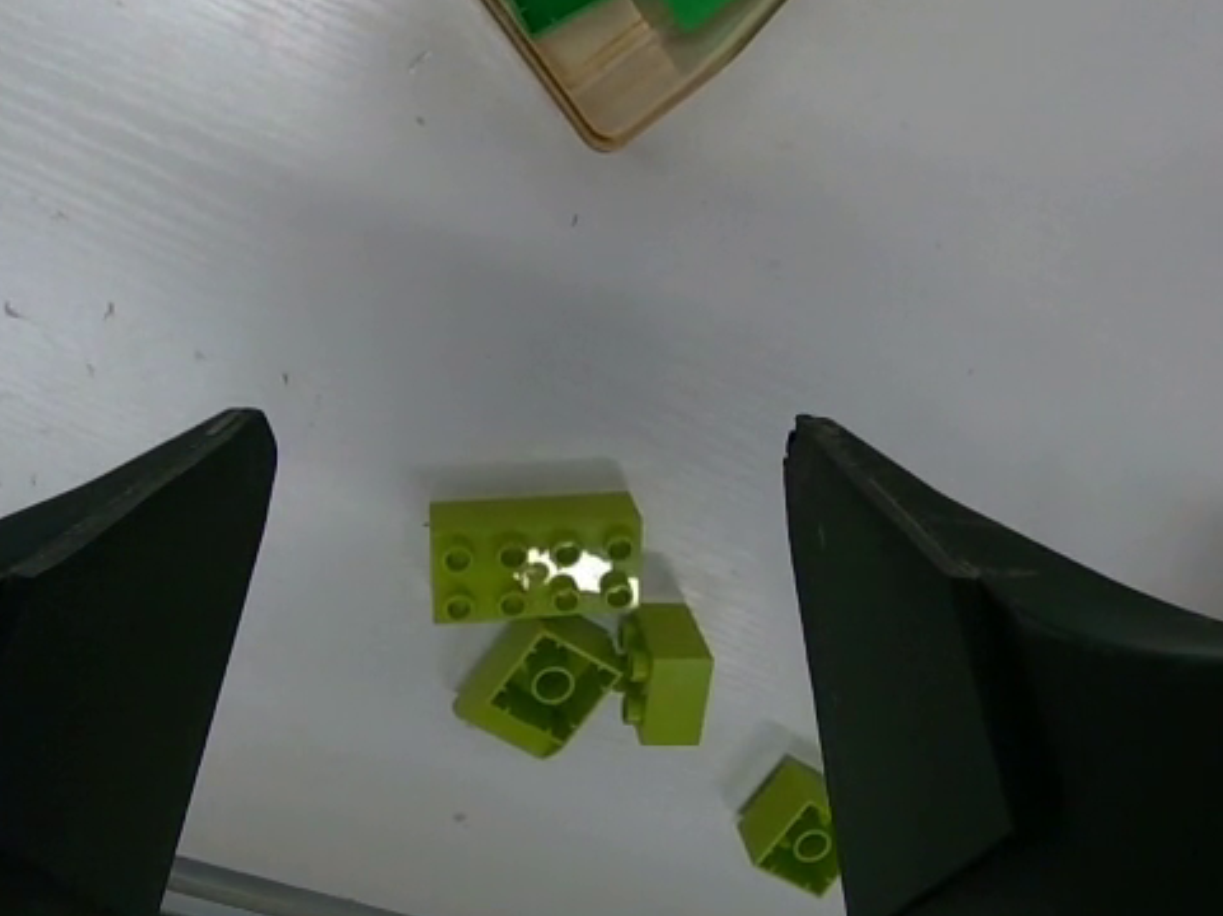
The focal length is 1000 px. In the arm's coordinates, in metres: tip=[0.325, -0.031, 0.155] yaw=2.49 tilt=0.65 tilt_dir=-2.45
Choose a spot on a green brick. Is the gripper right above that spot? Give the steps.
Green brick: pixel (537, 558)
Spot straight below the gripper: (449, 263)
Gap right in the picture: about 0.023 m
Gap up in the picture: about -0.086 m
Picture right, in the arm's axes = (cos(yaw), sin(yaw)) = (cos(2.49), sin(2.49)) = (-0.795, 0.606)
Picture up, in the arm's axes = (-sin(yaw), cos(yaw)) = (-0.606, -0.795)
Move = gap right * picture right + gap up * picture up = 0.023 * (-0.795, 0.606) + (-0.086) * (-0.606, -0.795) = (0.034, 0.082) m
New position = tip + move = (0.325, -0.031) + (0.034, 0.082) = (0.359, 0.051) m
Distance to move = sqrt(0.034^2 + 0.082^2) = 0.089 m
Lined up (within 0.02 m)? 0.089 >= 0.02, so no
